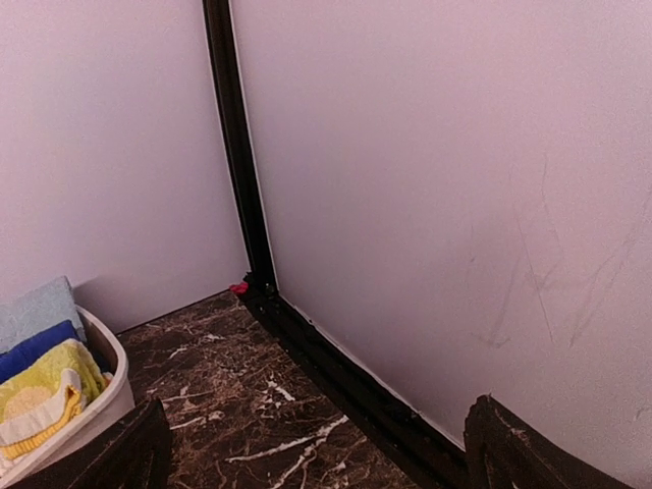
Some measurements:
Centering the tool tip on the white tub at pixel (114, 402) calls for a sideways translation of 17.6 cm left.
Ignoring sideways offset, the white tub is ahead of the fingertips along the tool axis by 10.2 cm.
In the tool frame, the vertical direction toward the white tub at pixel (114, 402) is down.
